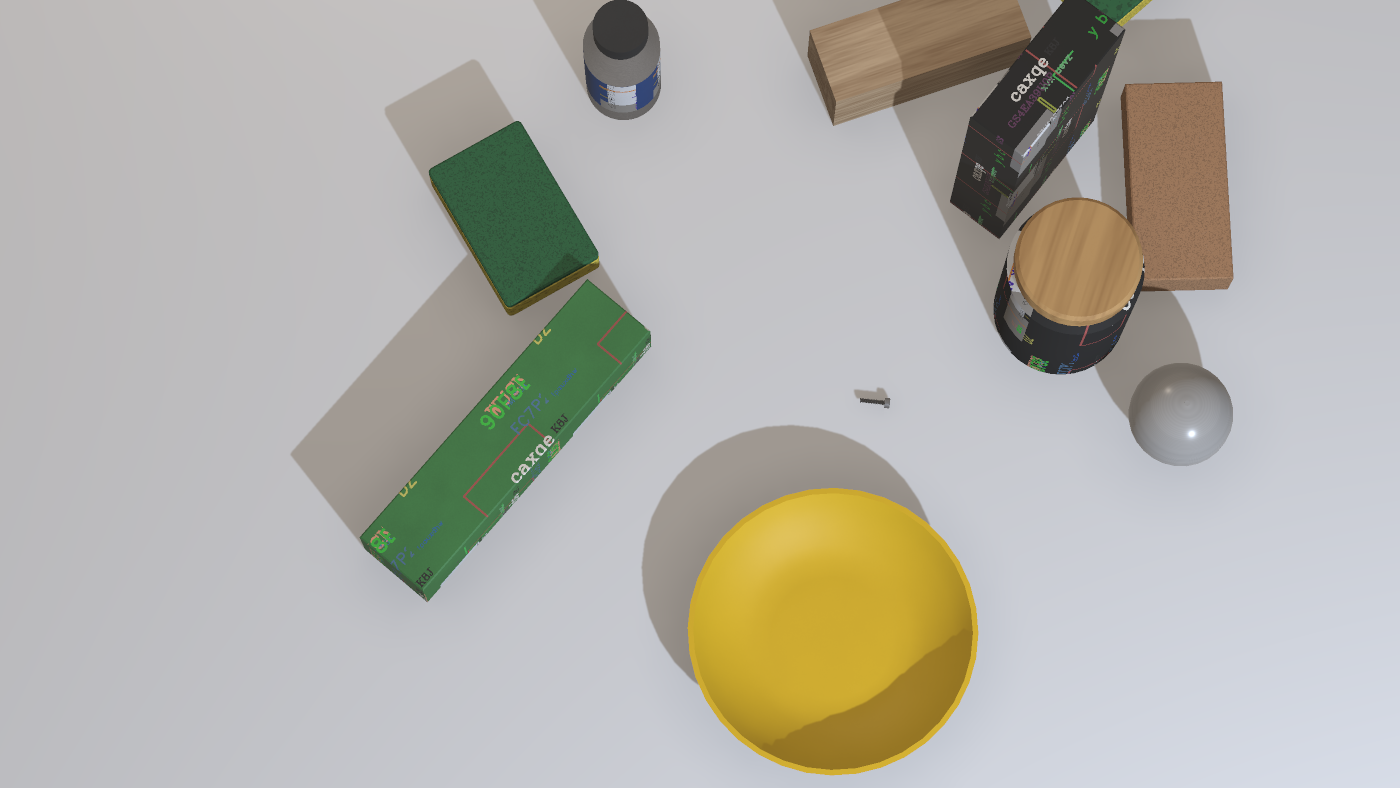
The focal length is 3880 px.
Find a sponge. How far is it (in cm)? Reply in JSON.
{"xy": [514, 218], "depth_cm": 214.4}
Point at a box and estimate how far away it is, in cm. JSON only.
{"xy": [506, 440], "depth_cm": 210.4}
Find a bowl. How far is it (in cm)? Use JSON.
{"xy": [833, 631], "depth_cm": 211.6}
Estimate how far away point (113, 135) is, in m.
2.18
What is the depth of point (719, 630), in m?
2.11
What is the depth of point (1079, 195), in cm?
217.4
